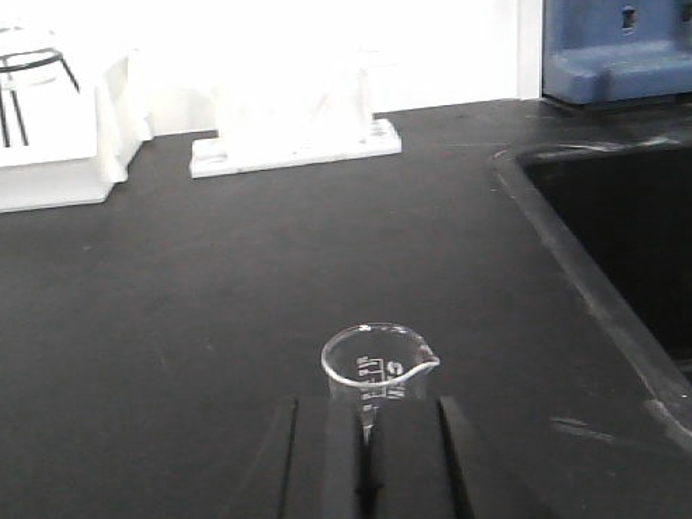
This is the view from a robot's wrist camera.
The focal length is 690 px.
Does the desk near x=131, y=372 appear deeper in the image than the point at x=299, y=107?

nope

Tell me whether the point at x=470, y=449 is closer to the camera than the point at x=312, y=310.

yep

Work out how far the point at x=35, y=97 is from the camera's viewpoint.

69.6 cm

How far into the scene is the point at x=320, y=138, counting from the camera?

74.5 cm

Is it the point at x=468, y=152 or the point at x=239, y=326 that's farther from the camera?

the point at x=468, y=152

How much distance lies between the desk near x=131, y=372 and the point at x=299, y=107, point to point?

38.4 cm

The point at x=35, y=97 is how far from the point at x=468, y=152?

43.2 cm

